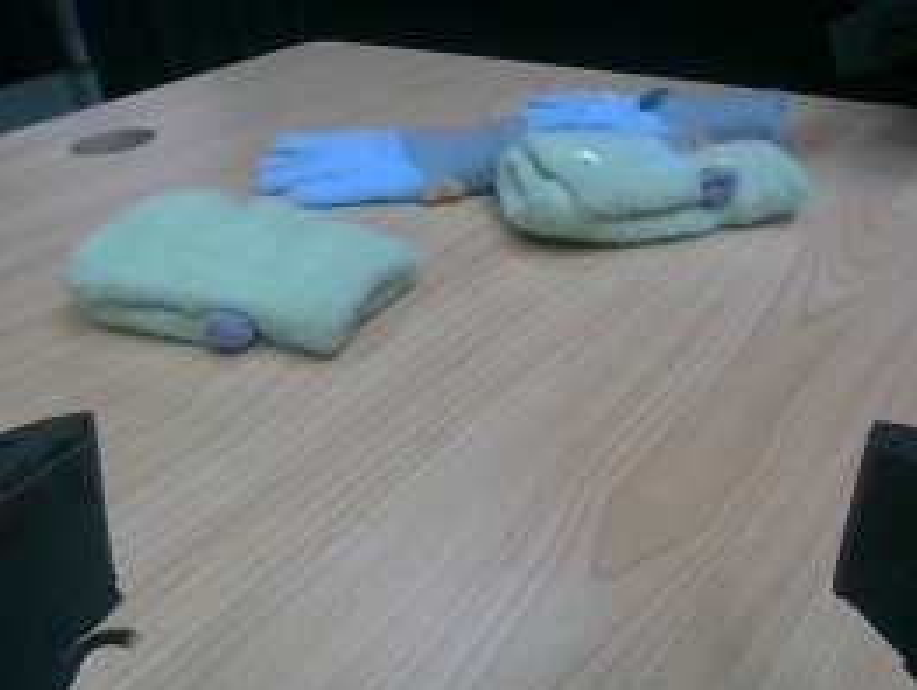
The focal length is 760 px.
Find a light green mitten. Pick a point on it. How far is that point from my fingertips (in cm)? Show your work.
Where the fingertips would meet: at (467, 471), depth ~ 11.4 cm
Light green mitten: at (215, 271), depth ~ 25.2 cm
Forward = object depth - fingertip depth = 25.2 - 11.4 = 13.8 cm
Right of the fingertips ~ -7.2 cm
Down from the fingertips ~ -5.7 cm
Distance = sqrt(forward**2 + right**2 + down**2) = sqrt(13.8**2 + (-7.2)**2 + (-5.7)**2) = 16.6 cm
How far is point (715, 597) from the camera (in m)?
0.16
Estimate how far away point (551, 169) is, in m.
0.29
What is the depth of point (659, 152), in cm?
30.2
